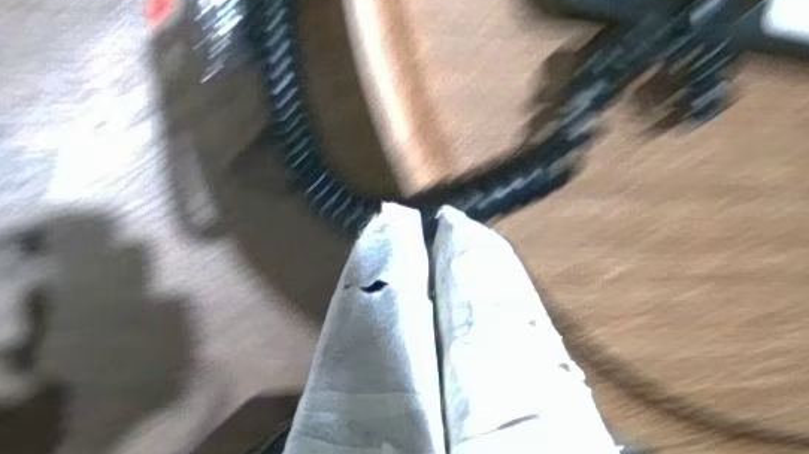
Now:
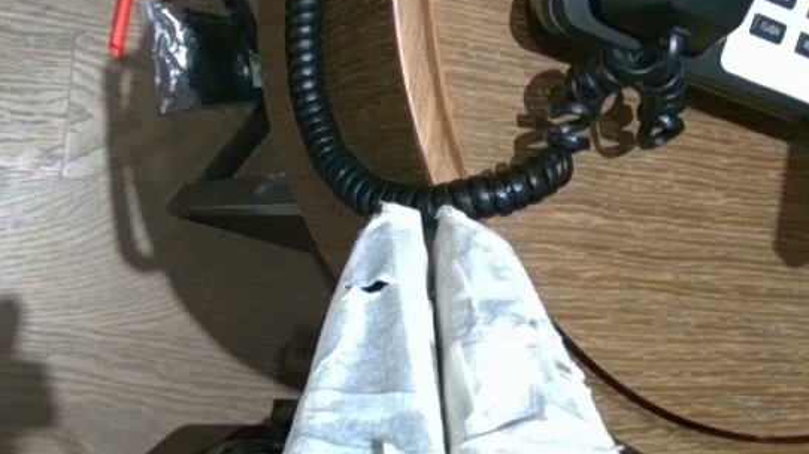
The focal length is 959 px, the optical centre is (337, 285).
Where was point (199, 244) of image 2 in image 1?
[255, 211]
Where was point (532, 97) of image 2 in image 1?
[535, 78]
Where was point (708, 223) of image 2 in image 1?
[763, 198]
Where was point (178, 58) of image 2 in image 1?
[225, 16]
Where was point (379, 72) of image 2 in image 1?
[349, 62]
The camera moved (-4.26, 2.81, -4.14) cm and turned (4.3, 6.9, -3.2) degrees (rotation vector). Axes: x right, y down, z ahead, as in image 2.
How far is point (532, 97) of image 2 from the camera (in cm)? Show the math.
Match in image 1: (535, 78)
Lens distortion: small
Without the rotation = (535, 78) rotated by (-4.3, -6.9, 3.2) degrees = (424, 163)
Shift in x = 424 - 532 = -108 px
Pixels from centre = 424 - 337 = 87 px
Depth = (focal length * move right - pixels from centre * move ahead) / shift = (959 * (-4.26) - 87 * (-4.14)) / (-108) = (-4085.34 - (-360.18)) / (-108) = -3725.16 / (-108) = 34.5 cm
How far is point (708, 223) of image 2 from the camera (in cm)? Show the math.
Match in image 1: (763, 198)
Lens distortion: small
Without the rotation = (763, 198) rotated by (-4.3, -6.9, 3.2) degrees = (632, 292)
Shift in x = 632 - 708 = -76 px
Pixels from centre = 632 - 337 = 295 px
Depth = (focal length * move right - pixels from centre * move ahead) / shift = (959 * (-4.26) - 295 * (-4.14)) / (-76) = (-4085.34 - (-1221.3)) / (-76) = -2864.04 / (-76) = 37.7 cm
